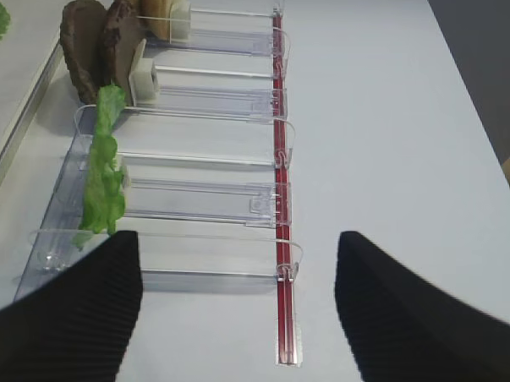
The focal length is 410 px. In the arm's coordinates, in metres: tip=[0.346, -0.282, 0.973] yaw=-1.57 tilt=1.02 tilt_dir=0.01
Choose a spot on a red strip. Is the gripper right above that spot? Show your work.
Red strip: pixel (285, 292)
Spot straight below the gripper: (238, 371)
Offset right in the image ~ 0.033 m
Offset up in the image ~ 0.051 m
Image right, in the arm's axes = (cos(yaw), sin(yaw)) = (cos(-1.57), sin(-1.57)) = (0.001, -1.000)
Image up, in the arm's axes = (-sin(yaw), cos(yaw)) = (1.000, 0.001)
Move = offset right * image right + offset up * image up = 0.033 * (0.001, -1.000) + 0.051 * (1.000, 0.001) = (0.051, -0.033) m
New position = tip + move = (0.346, -0.282) + (0.051, -0.033) = (0.397, -0.315) m
Distance to move = sqrt(0.051**2 + (-0.033)**2) = 0.061 m
Lined up (within 0.02 m)? 0.061 >= 0.02, so no
